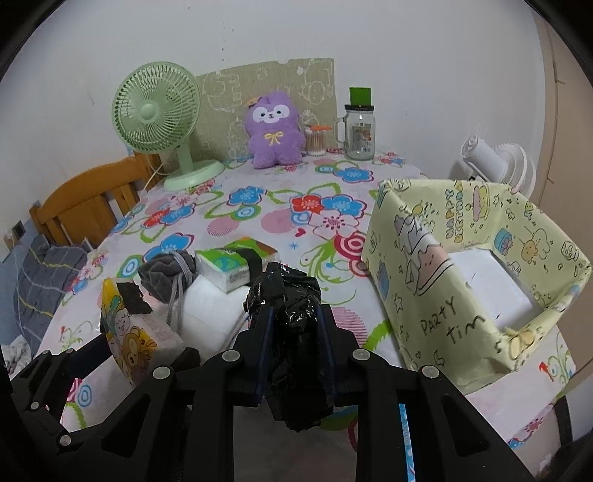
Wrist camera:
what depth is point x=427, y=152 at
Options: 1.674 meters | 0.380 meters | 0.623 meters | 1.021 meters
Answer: 0.623 meters
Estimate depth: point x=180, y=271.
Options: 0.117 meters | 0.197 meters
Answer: 0.197 meters
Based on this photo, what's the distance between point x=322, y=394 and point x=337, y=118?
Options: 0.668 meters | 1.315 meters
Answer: 0.668 meters
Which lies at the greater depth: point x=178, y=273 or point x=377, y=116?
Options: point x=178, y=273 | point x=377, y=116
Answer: point x=377, y=116
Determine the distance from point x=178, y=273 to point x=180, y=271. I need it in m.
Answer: 0.004 meters
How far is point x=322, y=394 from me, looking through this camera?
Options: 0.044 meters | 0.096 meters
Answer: 0.096 meters
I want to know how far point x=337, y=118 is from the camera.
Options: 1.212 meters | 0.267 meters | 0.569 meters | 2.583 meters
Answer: 0.569 meters
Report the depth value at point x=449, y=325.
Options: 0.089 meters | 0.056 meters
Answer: 0.089 meters
